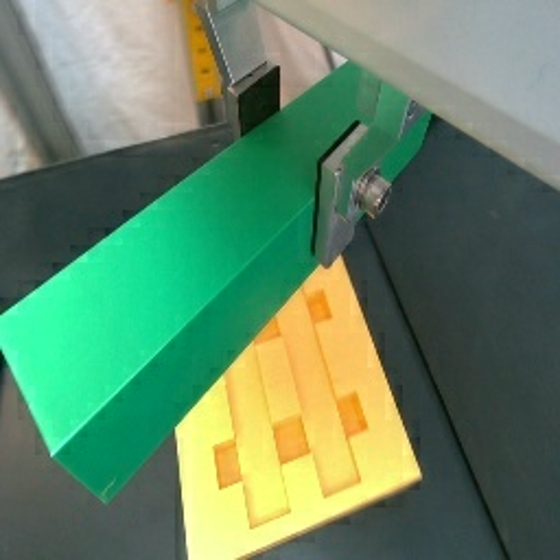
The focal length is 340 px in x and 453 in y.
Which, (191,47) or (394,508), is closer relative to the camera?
(394,508)

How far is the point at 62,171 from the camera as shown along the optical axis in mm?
383

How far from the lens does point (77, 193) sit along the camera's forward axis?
0.400 m

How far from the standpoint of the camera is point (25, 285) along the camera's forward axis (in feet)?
1.426

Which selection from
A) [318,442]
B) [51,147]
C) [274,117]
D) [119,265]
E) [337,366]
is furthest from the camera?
[51,147]

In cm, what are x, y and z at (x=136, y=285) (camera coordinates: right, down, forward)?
(-4.6, 0.1, 11.4)

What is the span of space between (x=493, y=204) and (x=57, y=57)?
534 millimetres

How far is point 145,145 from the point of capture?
1.343 feet

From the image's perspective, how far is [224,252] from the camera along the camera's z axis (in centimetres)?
12.2

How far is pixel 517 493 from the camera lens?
1.127 ft

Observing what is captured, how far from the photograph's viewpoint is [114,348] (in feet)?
0.337

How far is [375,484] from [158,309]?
29.3 cm

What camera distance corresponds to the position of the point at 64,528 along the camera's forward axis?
0.360 metres

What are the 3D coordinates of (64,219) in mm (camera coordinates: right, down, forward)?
(-252, -54, 408)

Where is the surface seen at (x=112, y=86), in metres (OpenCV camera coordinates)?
(-0.213, -0.192, 0.448)

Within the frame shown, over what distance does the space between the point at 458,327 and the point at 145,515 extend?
392mm

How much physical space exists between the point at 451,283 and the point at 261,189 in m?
0.361

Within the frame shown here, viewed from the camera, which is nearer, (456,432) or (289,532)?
(289,532)

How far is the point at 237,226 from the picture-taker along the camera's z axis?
0.129 m

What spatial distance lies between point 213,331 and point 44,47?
42.8 centimetres

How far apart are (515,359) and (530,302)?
0.048m

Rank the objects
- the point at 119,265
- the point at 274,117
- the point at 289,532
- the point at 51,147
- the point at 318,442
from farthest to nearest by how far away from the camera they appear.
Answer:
1. the point at 51,147
2. the point at 318,442
3. the point at 289,532
4. the point at 274,117
5. the point at 119,265

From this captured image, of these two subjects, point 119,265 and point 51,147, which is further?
point 51,147
